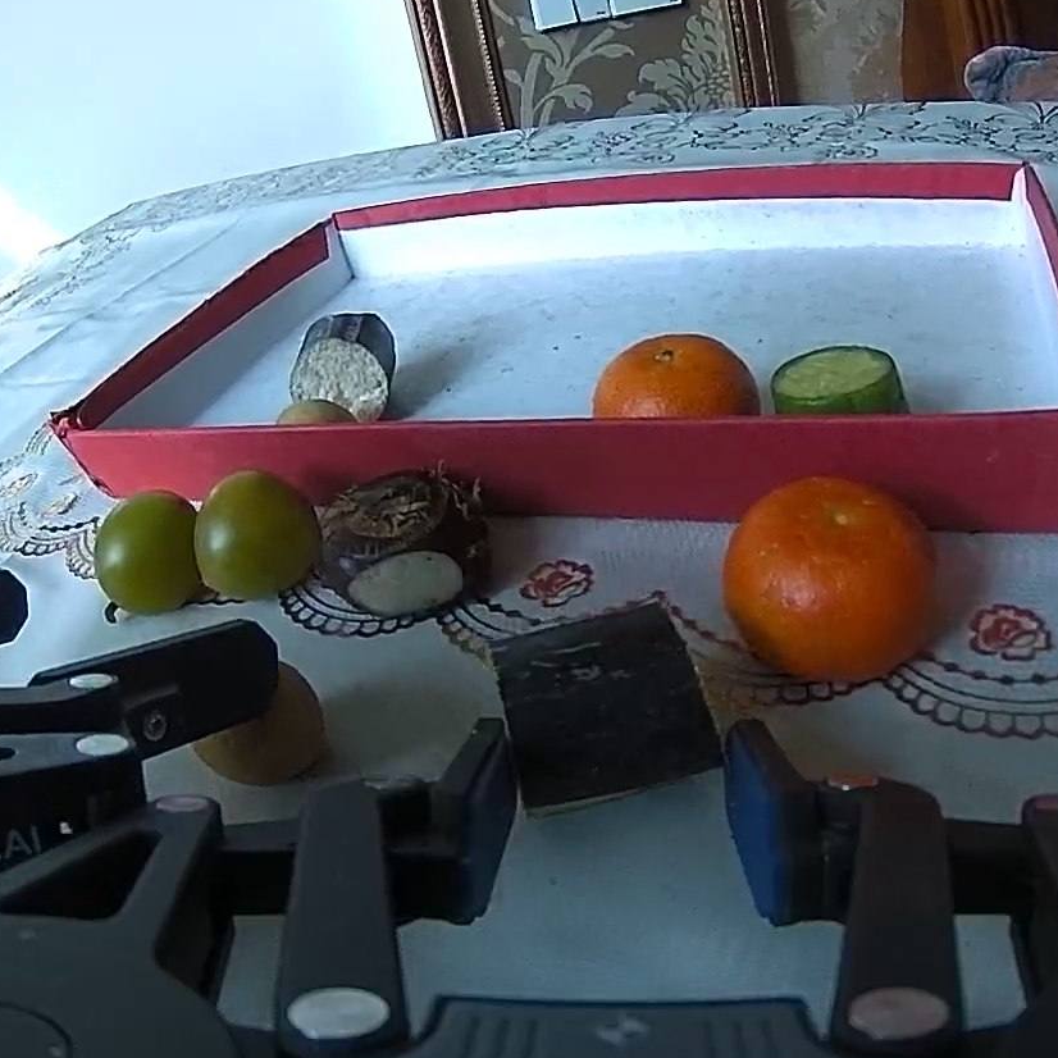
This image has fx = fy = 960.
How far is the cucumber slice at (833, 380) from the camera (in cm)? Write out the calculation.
True span ≈ 3.2 cm
Edge pixels: (771, 381), (899, 379)
Span in the image = √((899 − 771)² + (381 − 379)²) = 128 px
Distance from the camera = focal length × true span / span in the image = 960 × 3.2 / 128 = 24.0 cm
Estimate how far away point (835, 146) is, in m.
0.506
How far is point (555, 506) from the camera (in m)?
0.244
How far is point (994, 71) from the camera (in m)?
1.011
